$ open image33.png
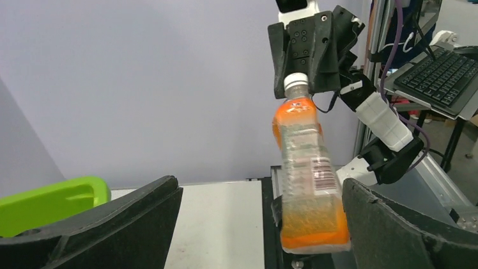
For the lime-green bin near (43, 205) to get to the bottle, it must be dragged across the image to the right.
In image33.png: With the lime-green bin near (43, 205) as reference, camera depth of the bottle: closer.
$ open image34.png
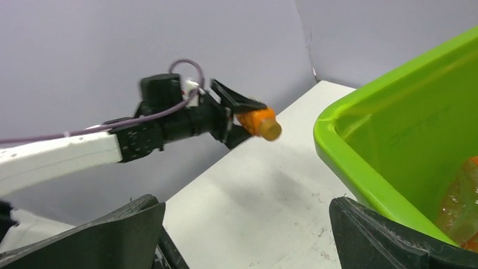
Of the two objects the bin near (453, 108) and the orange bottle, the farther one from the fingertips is the orange bottle.
